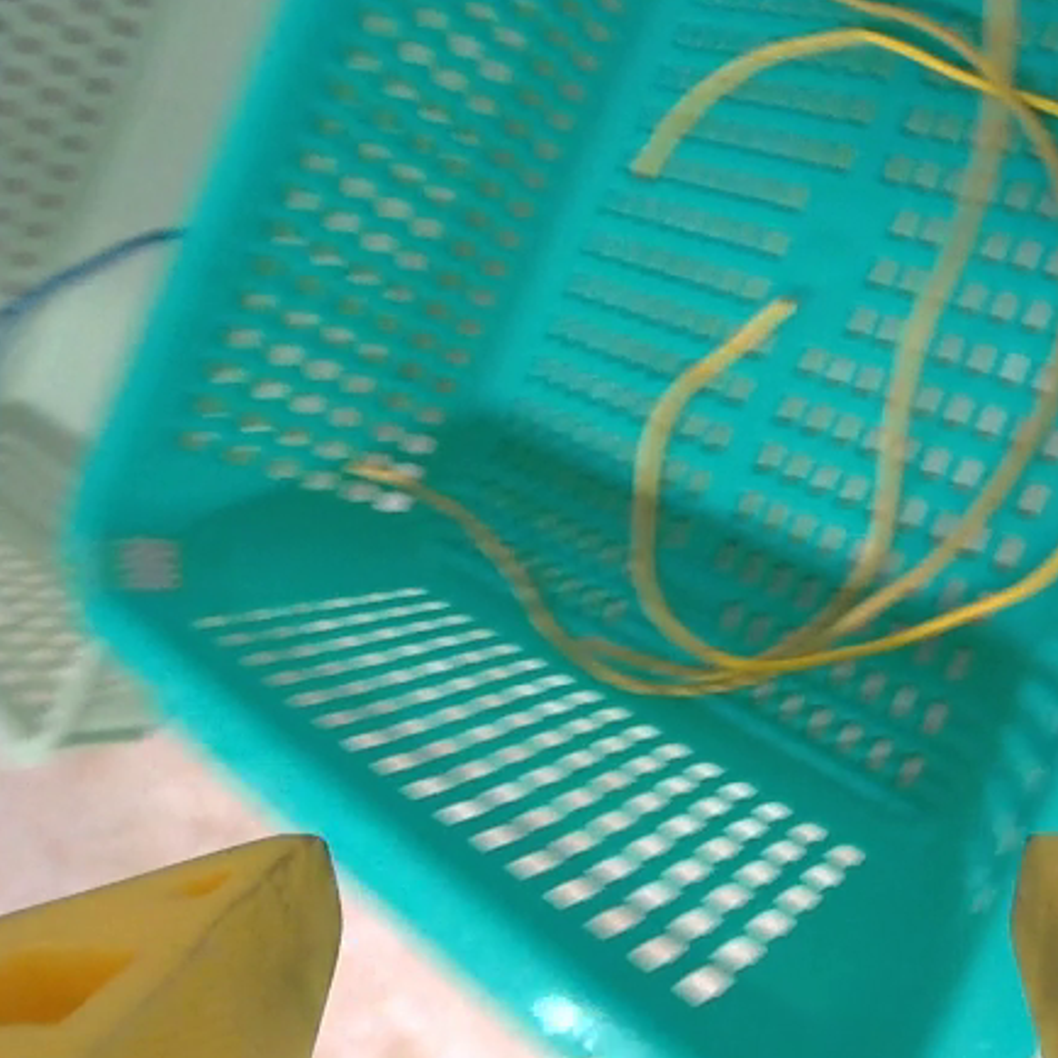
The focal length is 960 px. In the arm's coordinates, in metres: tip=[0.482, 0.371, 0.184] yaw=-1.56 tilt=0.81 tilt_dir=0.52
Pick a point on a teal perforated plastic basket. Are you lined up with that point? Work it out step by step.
Teal perforated plastic basket: at (330, 291)
Where the gripper would land if it went straight down: (971, 803)
Error right in the image ≈ -0.161 m
Error up in the image ≈ 0.144 m
Image right, in the arm's axes = (cos(yaw), sin(yaw)) = (cos(-1.56), sin(-1.56)) = (0.011, -1.000)
Image up, in the arm's axes = (-sin(yaw), cos(yaw)) = (1.000, 0.011)
Move = error right × image right + error up × image up = -0.161 × (0.011, -1.000) + 0.144 × (1.000, 0.011) = (0.142, 0.163) m
New position = tip + move = (0.482, 0.371) + (0.142, 0.163) = (0.624, 0.534) m
Distance to move = √(0.142² + 0.163²) = 0.216 m
Lined up (within 0.02 m)? 0.216 ≥ 0.02, so no
